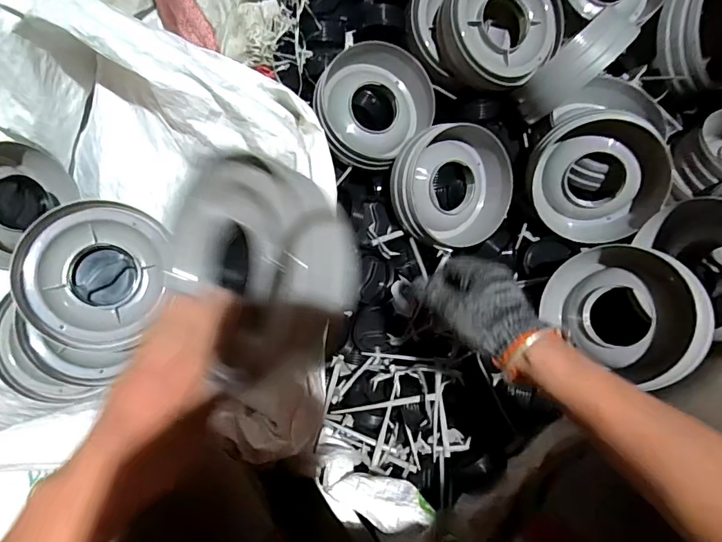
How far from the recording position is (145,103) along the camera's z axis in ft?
1.801

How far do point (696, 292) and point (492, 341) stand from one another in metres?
0.245

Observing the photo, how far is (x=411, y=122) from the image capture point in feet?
2.160

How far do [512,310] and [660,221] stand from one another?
0.326 meters

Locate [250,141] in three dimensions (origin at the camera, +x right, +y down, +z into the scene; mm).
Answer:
(-117, -137, 477)

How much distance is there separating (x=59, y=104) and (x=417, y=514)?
2.165ft

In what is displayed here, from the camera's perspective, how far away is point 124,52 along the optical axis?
1.482ft

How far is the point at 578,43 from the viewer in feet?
1.815

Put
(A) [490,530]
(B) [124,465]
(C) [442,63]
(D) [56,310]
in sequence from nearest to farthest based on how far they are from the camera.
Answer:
(B) [124,465] → (D) [56,310] → (A) [490,530] → (C) [442,63]

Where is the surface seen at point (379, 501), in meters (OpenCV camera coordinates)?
(0.020, 0.253, 0.500)

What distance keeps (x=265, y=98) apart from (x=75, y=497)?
1.404ft

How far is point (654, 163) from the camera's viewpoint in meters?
0.570

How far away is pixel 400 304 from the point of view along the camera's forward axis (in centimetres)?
58.0

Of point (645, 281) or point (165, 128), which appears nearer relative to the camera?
point (645, 281)

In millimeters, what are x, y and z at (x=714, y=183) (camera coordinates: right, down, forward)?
(470, -116, 614)

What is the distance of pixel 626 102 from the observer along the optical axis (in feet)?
2.204

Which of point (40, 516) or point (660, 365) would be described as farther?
point (660, 365)

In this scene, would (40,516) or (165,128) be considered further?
(165,128)

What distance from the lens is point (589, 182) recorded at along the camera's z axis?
2.086 ft

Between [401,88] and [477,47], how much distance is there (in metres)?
0.114

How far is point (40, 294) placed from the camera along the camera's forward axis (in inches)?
18.01

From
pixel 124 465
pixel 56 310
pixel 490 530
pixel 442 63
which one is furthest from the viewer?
pixel 442 63

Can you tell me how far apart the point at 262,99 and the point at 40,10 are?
23.4 cm
